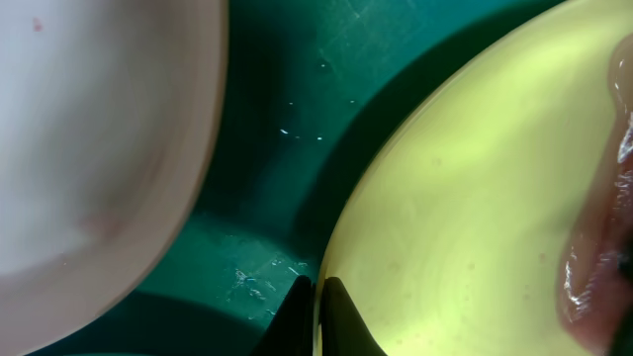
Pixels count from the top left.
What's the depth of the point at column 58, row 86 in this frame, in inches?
Close to 2.9 in.
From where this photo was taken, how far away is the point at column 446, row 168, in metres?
0.095 m, roughly.
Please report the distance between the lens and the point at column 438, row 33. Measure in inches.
Close to 3.3 in.
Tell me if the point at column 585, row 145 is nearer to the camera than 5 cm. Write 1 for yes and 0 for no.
0
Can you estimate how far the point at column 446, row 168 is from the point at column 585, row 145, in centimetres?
About 4.6 cm apart.
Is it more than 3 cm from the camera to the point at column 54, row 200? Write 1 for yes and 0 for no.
1
